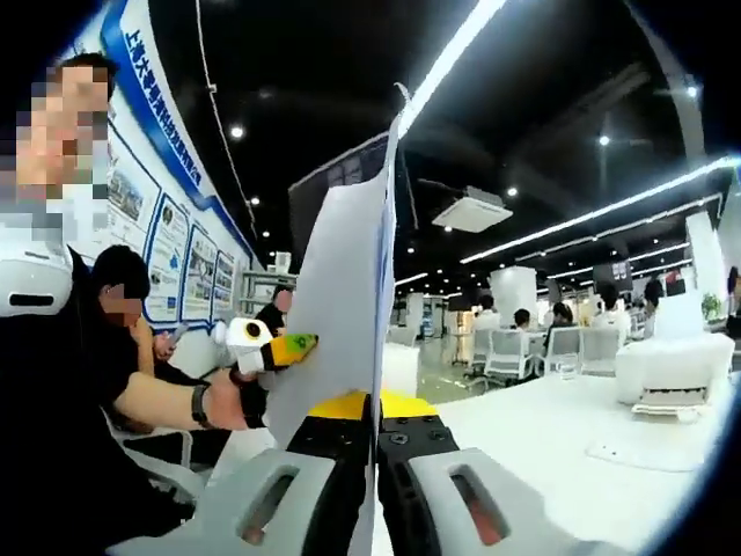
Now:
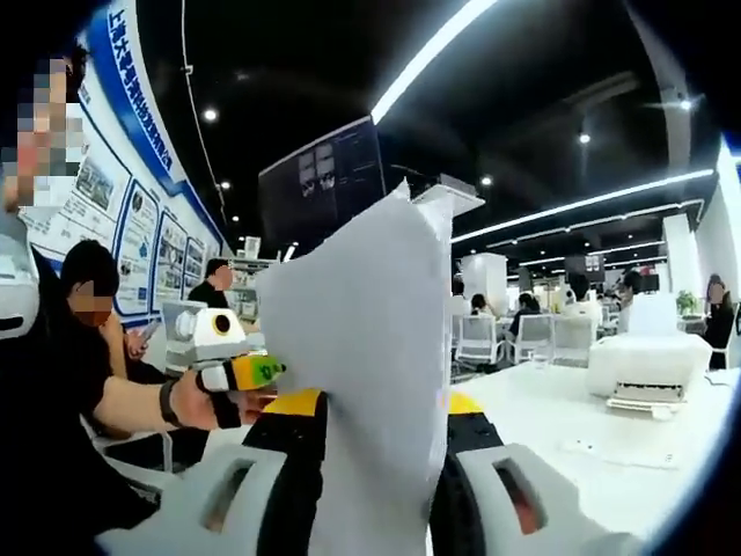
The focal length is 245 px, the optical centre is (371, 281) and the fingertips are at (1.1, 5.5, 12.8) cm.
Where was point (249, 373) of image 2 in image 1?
[285, 347]
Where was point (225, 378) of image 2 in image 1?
[261, 359]
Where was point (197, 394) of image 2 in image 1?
[229, 391]
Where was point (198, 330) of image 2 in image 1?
[230, 334]
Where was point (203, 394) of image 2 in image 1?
[235, 390]
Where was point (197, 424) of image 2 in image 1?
[226, 425]
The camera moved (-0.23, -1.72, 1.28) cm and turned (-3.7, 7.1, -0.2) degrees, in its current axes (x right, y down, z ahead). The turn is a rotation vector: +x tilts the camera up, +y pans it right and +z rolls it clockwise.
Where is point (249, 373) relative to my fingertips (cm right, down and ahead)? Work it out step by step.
In image 1: (285, 347)
Lens distortion: too large to triangulate
Depth ~ 16.9 cm
Right of the camera ~ -9.7 cm
Down from the camera ~ 7.4 cm
Offset = (right, down, depth) - fingertips = (-9.7, 7.4, 16.9) - (1.1, 5.5, 12.8) = (-10.8, 1.9, 4.1) cm
Between the fingers? no
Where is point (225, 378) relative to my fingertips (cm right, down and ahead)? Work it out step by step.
In image 1: (261, 359)
Lens distortion: too large to triangulate
Depth ~ 18.1 cm
Right of the camera ~ -13.2 cm
Down from the camera ~ 8.8 cm
Offset = (right, down, depth) - fingertips = (-13.2, 8.8, 18.1) - (1.1, 5.5, 12.8) = (-14.3, 3.3, 5.3) cm
Between the fingers? no
